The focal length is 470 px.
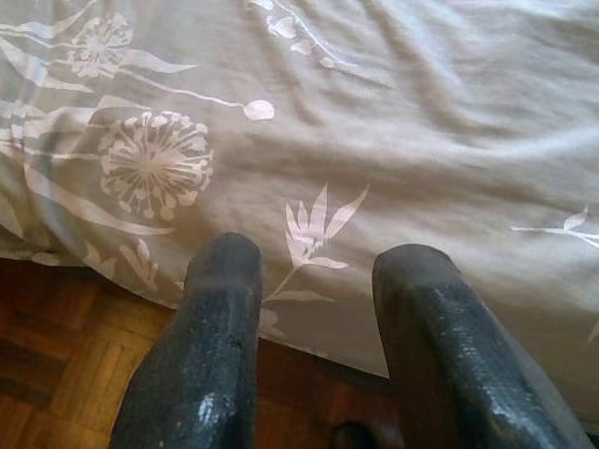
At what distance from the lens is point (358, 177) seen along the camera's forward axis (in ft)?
1.013

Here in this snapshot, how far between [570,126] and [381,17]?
0.495 ft

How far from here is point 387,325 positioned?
3.74 inches

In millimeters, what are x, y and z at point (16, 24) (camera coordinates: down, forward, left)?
(-158, 365, 223)

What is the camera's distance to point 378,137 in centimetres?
31.5

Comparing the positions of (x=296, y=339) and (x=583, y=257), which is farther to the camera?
(x=296, y=339)

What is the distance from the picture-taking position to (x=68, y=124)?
1.093 feet

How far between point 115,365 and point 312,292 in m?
0.546

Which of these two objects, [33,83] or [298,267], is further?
[33,83]

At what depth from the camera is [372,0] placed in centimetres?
35.4

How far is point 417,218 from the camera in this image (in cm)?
30.2

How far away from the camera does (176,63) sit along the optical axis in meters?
0.343

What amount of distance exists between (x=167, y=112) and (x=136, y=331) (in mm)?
510

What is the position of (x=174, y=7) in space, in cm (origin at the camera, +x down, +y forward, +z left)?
(-16.6, 35.9, 9.6)

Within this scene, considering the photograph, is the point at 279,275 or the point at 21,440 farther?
the point at 21,440

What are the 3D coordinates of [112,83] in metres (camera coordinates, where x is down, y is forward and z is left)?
(-0.103, 0.340, 0.137)

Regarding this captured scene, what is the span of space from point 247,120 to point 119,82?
10.2 centimetres

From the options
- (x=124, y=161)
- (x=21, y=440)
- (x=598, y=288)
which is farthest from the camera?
(x=21, y=440)

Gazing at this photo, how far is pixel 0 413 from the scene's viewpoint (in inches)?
28.26

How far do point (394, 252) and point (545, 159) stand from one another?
251 millimetres

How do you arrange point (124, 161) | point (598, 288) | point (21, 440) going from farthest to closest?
point (21, 440) > point (124, 161) > point (598, 288)

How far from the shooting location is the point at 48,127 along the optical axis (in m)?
0.334

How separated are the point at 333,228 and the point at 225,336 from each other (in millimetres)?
244
